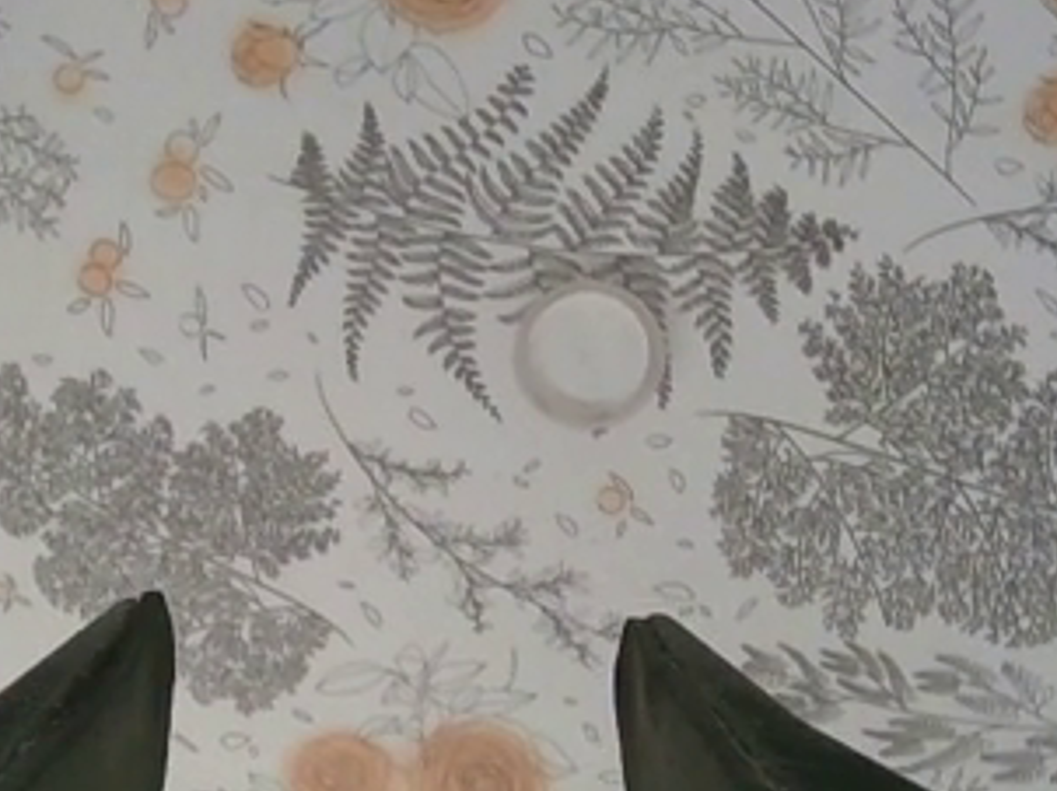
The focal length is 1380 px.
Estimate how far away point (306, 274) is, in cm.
39.8
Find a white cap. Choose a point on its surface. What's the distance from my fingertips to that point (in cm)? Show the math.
Where the fingertips would meet: at (393, 634), depth ≈ 14.9 cm
White cap: at (586, 358), depth ≈ 39.1 cm
Ahead = object depth - fingertip depth = 39.1 - 14.9 = 24.2 cm
Right of the fingertips ≈ 5.2 cm
Down from the fingertips ≈ -4.7 cm
Straight-line distance = √(ahead² + right² + down²) = √(24.2² + 5.2² + (-4.7)²) = 25.2 cm
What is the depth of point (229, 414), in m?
0.405
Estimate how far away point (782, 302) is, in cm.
38.5
